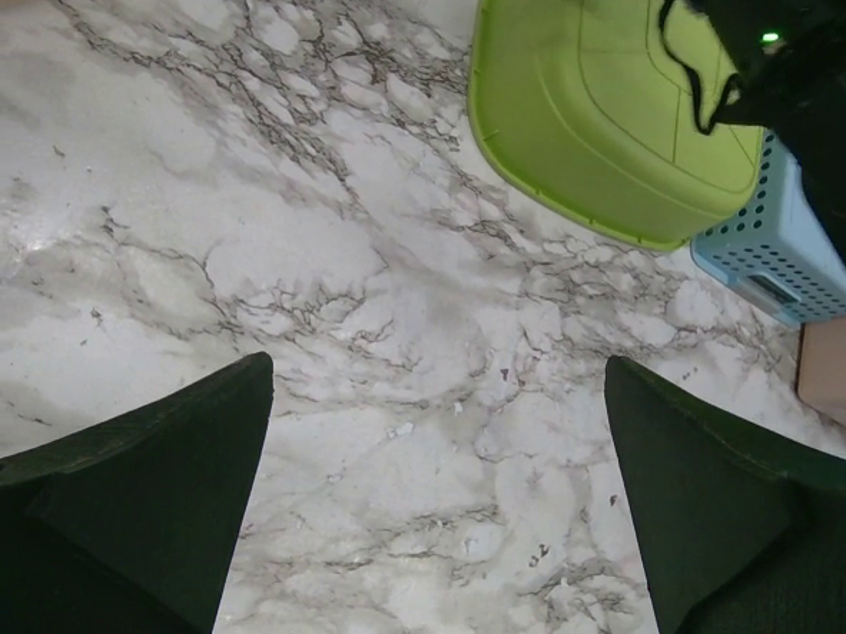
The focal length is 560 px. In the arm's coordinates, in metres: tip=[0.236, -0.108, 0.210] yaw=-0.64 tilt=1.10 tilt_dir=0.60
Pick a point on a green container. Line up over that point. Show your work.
Green container: at (583, 110)
Where the gripper would land: (257, 368)
Gap right in the image ≈ 0.180 m
Gap up in the image ≈ 0.168 m
Image right, in the arm's axes = (cos(yaw), sin(yaw)) = (cos(-0.64), sin(-0.64)) = (0.802, -0.597)
Image up, in the arm's axes = (-sin(yaw), cos(yaw)) = (0.597, 0.802)
Move = gap right × image right + gap up × image up = 0.180 × (0.802, -0.597) + 0.168 × (0.597, 0.802) = (0.245, 0.027) m
Target = tip + move = (0.236, -0.108) + (0.245, 0.027) = (0.481, -0.081) m
Distance to move = √(0.245² + 0.027²) = 0.246 m
Lined up already (within 0.02 m)? 0.246 ≥ 0.02, so no
